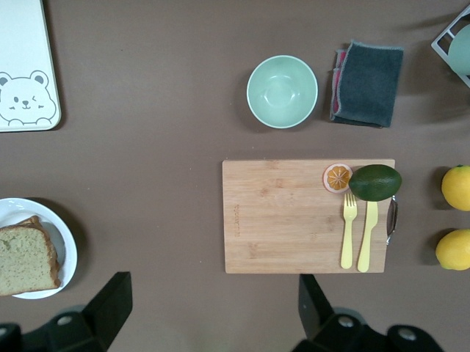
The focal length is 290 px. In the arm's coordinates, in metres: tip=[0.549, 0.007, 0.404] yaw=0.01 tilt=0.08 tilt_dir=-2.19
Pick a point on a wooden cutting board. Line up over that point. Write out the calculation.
Wooden cutting board: pixel (284, 223)
Where the gripper would land: (238, 171)
Gap right in the picture ≈ 0.092 m
Gap up in the picture ≈ -0.106 m
Picture right, in the arm's axes = (cos(yaw), sin(yaw)) = (cos(0.01), sin(0.01)) = (1.000, 0.010)
Picture up, in the arm's axes = (-sin(yaw), cos(yaw)) = (-0.010, 1.000)
Move = gap right · picture right + gap up · picture up = 0.092 · (1.000, 0.010) + (-0.106) · (-0.010, 1.000) = (0.093, -0.105) m
Goal = tip + move = (0.549, 0.007) + (0.093, -0.105) = (0.642, -0.098) m
Distance to move = √(0.093² + (-0.105)²) = 0.140 m
Lined up to begin with (within 0.02 m)? 0.140 ≥ 0.02, so no
